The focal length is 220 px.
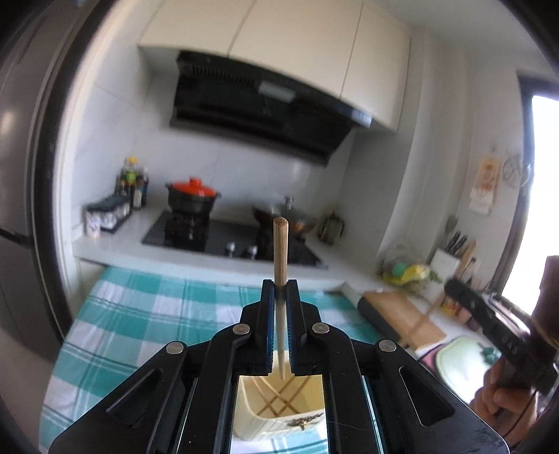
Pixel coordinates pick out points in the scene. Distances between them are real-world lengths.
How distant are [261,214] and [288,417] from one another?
0.772 meters

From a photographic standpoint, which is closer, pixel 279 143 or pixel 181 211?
pixel 181 211

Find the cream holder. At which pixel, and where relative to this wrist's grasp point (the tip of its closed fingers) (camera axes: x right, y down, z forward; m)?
(280, 412), offset (0.004, 0.262, 0.132)

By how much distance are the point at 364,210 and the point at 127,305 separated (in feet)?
3.680

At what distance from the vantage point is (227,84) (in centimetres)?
75.7

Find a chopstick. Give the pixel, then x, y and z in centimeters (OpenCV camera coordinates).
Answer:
[280,244], at (0.1, 0.7, 11.7)

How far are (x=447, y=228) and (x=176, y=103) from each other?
1429 mm

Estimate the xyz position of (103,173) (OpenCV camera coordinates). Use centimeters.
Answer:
(-68.8, -22.9, 62.2)

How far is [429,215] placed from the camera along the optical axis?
0.881m

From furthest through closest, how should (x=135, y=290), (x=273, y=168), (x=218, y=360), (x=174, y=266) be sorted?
(x=273, y=168), (x=174, y=266), (x=135, y=290), (x=218, y=360)

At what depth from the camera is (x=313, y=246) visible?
114.0cm

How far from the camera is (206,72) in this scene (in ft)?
2.120

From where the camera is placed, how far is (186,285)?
23.74 inches

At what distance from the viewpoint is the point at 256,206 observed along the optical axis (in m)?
0.940

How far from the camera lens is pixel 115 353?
0.959ft

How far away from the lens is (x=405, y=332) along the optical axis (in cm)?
52.0

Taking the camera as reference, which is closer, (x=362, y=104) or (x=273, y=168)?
(x=362, y=104)

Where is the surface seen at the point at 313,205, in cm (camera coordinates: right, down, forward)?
(22.2, -16.3, 132.3)

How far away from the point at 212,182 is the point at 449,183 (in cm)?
121.9
